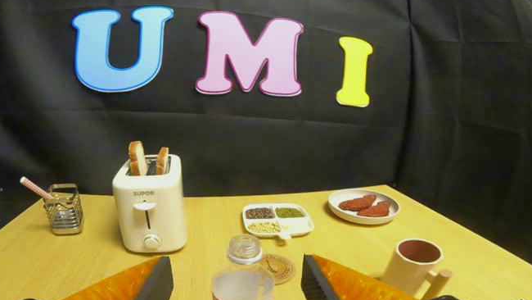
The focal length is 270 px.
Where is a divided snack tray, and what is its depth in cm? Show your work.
Location: (277, 220)
Endpoints: (242, 222), (312, 222)
Span in the image = 312 - 242 = 70 px
Actual span: about 16.3 cm
Depth = focal length * actual span / span in the image = 270 * 16.3 / 70 = 62.9 cm
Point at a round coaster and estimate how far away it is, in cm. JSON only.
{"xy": [279, 269], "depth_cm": 41.3}
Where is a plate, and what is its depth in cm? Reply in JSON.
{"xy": [363, 221], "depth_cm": 58.4}
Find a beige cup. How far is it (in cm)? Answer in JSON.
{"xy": [417, 267], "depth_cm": 27.5}
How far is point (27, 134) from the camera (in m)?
0.635
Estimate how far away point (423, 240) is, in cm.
32.8
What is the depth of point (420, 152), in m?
1.007
